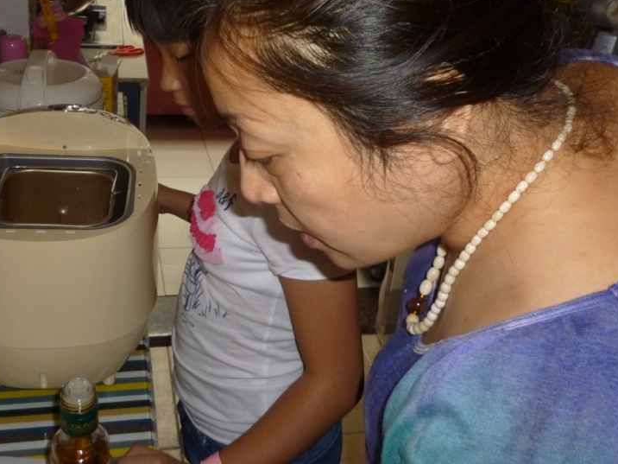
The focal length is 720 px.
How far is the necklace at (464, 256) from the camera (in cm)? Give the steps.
Edge pixels: (572, 95), (404, 327)
Real size ≈ 19.8 cm
Size in the image = √((572 − 404)² + (327 − 95)²) = 286 px
Depth = focal length × real size / size in the image = 720 × 19.8 / 286 = 49.8 cm
